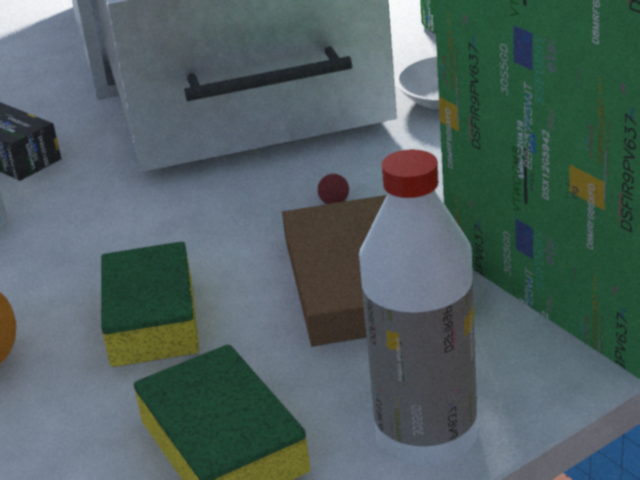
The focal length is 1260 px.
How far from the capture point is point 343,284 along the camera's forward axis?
0.866 m

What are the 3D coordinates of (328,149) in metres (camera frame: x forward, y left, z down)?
(1.088, -0.007, -0.078)

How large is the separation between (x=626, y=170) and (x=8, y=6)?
0.925 m

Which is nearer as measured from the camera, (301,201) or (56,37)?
(301,201)

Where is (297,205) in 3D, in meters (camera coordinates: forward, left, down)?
(1.014, 0.018, -0.028)

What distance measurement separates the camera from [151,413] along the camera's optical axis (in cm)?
76.7

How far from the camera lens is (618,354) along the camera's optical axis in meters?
0.803

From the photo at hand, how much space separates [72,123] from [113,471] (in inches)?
19.33

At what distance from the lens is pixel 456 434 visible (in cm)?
74.0

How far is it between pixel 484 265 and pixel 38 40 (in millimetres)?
663

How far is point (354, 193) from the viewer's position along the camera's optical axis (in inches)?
40.21

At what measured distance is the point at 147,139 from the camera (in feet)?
3.420

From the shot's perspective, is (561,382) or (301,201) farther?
(301,201)

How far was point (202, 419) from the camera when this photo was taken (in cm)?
75.0

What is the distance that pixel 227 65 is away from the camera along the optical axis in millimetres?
1027

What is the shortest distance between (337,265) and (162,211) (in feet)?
0.662

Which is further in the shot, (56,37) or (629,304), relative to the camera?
(56,37)
